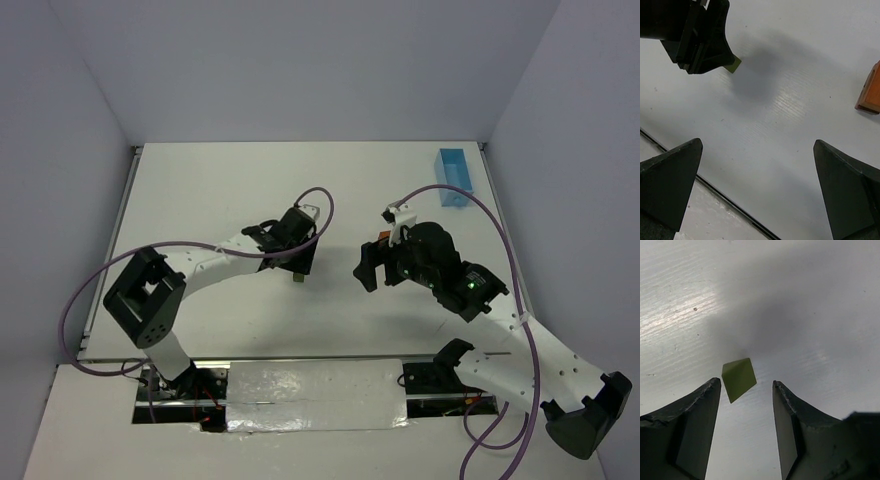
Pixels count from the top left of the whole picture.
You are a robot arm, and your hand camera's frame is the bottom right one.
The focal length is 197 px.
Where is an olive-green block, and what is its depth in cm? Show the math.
Pixel: (738, 379)
Endpoints: (734, 361), (743, 393)
Apparent size = √((743 - 734)² + (393 - 361)²) = 33 px
True size ≈ 3.2 cm
Depth = focal length × true size / apparent size = 197 × 3.2 / 33 = 19.1 cm
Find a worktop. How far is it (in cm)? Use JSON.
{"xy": [818, 315], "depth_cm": 18.8}
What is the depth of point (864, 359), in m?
0.207
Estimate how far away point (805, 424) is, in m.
0.063
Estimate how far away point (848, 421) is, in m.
0.039
